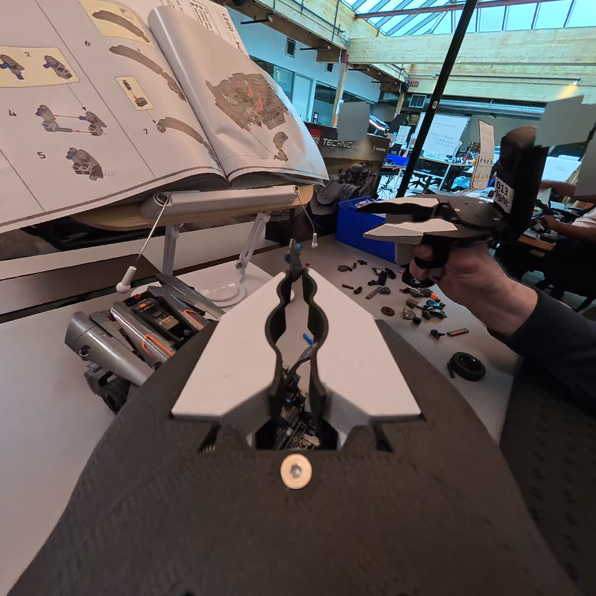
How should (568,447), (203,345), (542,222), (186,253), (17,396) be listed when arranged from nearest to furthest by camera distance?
(203,345)
(17,396)
(568,447)
(186,253)
(542,222)

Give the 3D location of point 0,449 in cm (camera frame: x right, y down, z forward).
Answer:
(-24.5, 12.5, 20.5)

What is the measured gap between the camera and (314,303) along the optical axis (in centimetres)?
10.4

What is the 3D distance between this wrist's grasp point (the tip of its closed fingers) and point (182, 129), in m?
0.214

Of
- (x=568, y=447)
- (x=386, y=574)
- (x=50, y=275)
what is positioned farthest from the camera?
(x=50, y=275)

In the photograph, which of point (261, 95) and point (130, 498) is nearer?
point (130, 498)

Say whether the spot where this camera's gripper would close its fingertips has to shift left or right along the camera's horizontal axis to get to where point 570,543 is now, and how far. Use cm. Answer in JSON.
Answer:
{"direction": "right", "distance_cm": 21.3}

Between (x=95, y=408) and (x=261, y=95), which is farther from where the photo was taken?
(x=261, y=95)

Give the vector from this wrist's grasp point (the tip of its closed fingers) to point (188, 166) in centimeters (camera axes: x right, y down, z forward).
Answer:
(-10.5, -11.0, 8.8)

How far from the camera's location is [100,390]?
227mm

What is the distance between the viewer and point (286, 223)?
60.8cm

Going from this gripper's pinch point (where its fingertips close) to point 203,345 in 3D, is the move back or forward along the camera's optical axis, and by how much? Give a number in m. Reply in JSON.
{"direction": "back", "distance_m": 0.068}

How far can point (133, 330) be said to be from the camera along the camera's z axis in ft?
0.713

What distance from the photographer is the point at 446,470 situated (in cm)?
5.3

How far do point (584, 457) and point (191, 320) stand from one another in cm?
42.4

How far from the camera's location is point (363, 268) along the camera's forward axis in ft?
1.946

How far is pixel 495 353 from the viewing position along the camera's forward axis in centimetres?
40.7

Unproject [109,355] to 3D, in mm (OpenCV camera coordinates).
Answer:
(-154, 47, 205)

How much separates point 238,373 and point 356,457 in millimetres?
39

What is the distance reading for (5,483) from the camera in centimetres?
18.9

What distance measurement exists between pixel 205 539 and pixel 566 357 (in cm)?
44.6

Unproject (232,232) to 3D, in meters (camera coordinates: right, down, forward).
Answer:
(-0.170, -0.171, 0.650)

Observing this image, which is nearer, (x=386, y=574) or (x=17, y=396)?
(x=386, y=574)

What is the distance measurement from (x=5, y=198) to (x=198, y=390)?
0.230 metres

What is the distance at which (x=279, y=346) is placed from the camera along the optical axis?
1.141 ft

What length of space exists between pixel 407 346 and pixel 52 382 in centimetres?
34.5

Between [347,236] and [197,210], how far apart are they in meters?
0.495
